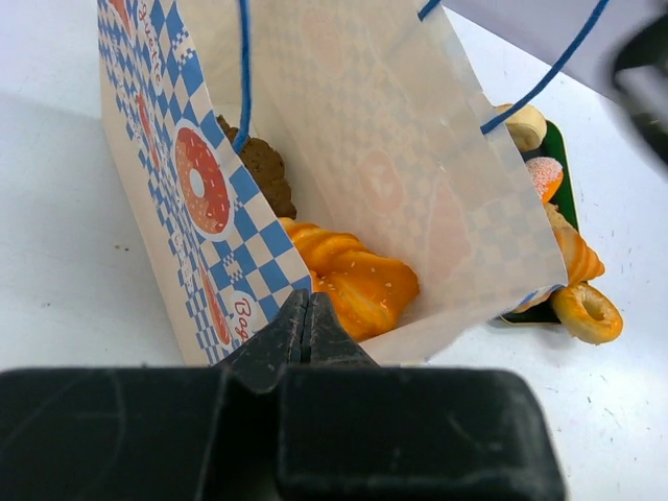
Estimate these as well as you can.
Would you say the point at (592,450) is behind the point at (646,311), depth-wise, from the camera's view?

no

What depth does the camera see the point at (401,414) at?

around 3.2 centimetres

Quick one: depth of the point at (256,268)?

around 17.2 centimetres

How far into the scene is the tray at (558,146), counting from the camera?

around 63.4 centimetres

Guess how far the point at (614,205) is from the lens.

around 68.7 centimetres

Please compare the point at (358,61) and the point at (662,279) and say which is nearer to the camera.

the point at (358,61)

Estimate the true distance between the tray at (558,146) and the point at (646,311).

around 30.5 centimetres

Checking: how far is the point at (662,279) from the point at (401,414)?

around 86.9 centimetres

